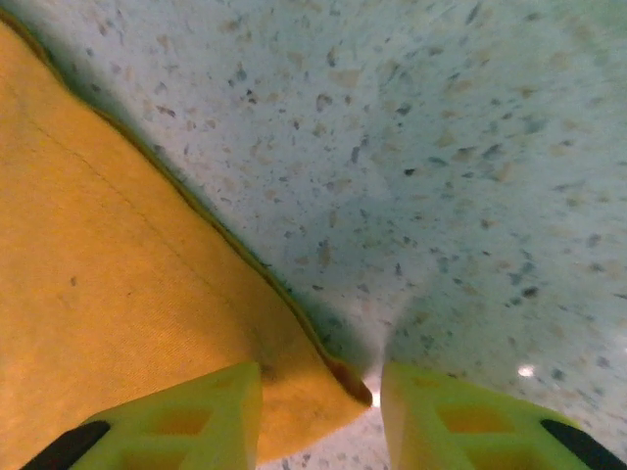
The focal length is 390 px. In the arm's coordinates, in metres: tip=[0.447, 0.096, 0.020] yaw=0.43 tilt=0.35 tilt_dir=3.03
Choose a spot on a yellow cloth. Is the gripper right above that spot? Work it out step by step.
Yellow cloth: at (131, 296)
Where the gripper would land: (323, 374)
Offset right in the image ≈ -0.056 m
Offset up in the image ≈ 0.015 m
Image right, in the arm's axes = (cos(yaw), sin(yaw)) = (cos(0.43), sin(0.43)) = (0.909, 0.417)
Image up, in the arm's axes = (-sin(yaw), cos(yaw)) = (-0.417, 0.909)
Move = offset right · image right + offset up · image up = -0.056 · (0.909, 0.417) + 0.015 · (-0.417, 0.909) = (-0.057, -0.010) m
Goal = tip + move = (0.447, 0.096) + (-0.057, -0.010) = (0.390, 0.086) m
Length of the move = √((-0.057)² + (-0.010)²) = 0.058 m
Lined up (within 0.02 m)? 0.058 ≥ 0.02, so no
